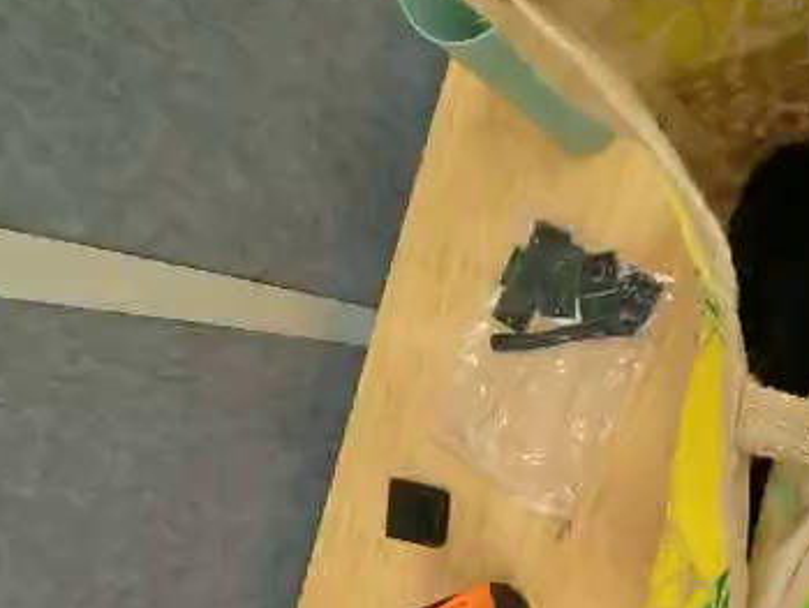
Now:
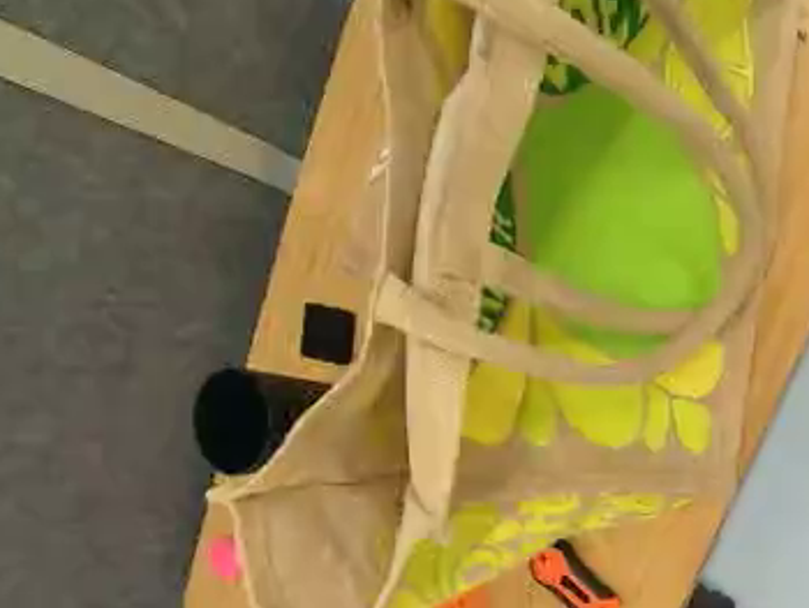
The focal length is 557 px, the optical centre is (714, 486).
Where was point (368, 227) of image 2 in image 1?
[461, 399]
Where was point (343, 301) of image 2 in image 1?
[437, 479]
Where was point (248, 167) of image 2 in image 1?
[313, 330]
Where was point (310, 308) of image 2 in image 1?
[396, 484]
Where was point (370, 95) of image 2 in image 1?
[458, 251]
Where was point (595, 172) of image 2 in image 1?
out of view
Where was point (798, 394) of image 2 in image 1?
out of view
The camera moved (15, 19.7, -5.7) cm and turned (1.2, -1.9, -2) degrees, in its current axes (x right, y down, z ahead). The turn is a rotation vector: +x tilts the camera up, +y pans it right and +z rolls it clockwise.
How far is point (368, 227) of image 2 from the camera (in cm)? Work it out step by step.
In image 1: (461, 399)
Lens distortion: small
Without the rotation = (461, 399) rotated by (-1.2, 1.9, 2) degrees = (487, 404)
Parallax in y = 404 - 227 = 177 px
Pixels from centre = 404 - 486 = -82 px
Depth = (focal length * move down - pixels from centre * move ahead) / parallax = (557 * 19.7 - (-82) * (-5.7)) / 177 = (10972.9 - 467.4) / 177 = 10505.5 / 177 = 59.4 cm
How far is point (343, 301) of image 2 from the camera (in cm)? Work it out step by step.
In image 1: (437, 479)
Lens distortion: small
Without the rotation = (437, 479) rotated by (-1.2, 1.9, 2) degrees = (460, 481)
Parallax in y = 481 - 301 = 180 px
Pixels from centre = 481 - 486 = -5 px
Depth = (focal length * move down - pixels from centre * move ahead) / parallax = (557 * 19.7 - (-5) * (-5.7)) / 180 = (10972.9 - 28.5) / 180 = 10944.4 / 180 = 60.8 cm
